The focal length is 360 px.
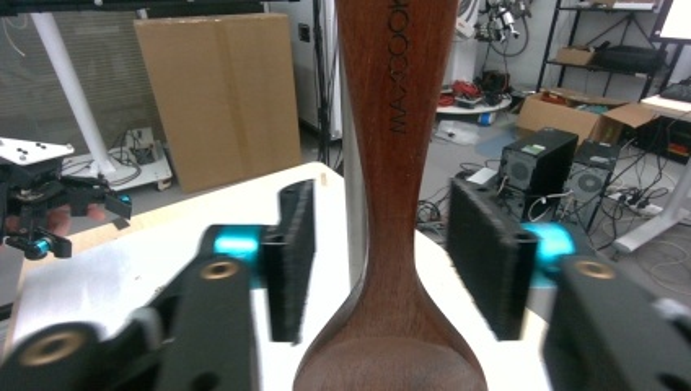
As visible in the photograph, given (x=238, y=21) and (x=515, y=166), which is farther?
(x=238, y=21)

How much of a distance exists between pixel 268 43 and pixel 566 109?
6.213 ft

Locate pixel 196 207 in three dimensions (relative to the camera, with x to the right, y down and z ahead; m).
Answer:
(-0.295, 0.025, 0.700)

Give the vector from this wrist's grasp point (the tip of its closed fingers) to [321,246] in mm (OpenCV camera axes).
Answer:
(-47, 77, 461)

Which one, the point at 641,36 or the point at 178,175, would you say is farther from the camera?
the point at 641,36

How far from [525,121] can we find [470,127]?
1.325 feet

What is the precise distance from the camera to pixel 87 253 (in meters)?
0.583

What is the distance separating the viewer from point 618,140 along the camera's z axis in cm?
229.3

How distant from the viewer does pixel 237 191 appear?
0.744 metres

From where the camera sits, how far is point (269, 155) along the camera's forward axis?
2186mm

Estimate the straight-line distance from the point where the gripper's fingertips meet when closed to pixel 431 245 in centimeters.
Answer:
47.9

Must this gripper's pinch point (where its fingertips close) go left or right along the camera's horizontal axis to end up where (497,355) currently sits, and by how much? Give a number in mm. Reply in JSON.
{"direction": "right", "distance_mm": 161}

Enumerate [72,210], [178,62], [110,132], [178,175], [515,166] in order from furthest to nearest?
[110,132]
[178,175]
[178,62]
[515,166]
[72,210]

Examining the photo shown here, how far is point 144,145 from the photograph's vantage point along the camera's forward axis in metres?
2.139

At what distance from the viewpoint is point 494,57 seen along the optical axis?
3294 millimetres

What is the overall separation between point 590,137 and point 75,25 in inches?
125.52

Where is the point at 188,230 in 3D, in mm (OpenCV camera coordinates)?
(-280, 63, 629)

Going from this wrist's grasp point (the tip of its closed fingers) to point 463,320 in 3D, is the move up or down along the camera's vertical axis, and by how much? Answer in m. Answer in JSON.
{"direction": "down", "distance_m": 0.148}

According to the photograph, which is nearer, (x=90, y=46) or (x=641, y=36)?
(x=90, y=46)

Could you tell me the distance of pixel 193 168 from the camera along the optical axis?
1988 millimetres

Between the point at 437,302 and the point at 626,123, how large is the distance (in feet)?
7.519

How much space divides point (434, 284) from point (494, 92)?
300.3 cm

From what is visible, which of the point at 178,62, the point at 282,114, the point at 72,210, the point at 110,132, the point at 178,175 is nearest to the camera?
the point at 72,210

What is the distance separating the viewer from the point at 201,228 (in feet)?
2.071

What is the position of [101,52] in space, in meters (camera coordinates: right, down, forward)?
(-1.531, -0.894, 2.209)

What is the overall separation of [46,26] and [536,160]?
2.311m

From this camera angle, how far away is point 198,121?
189.1cm
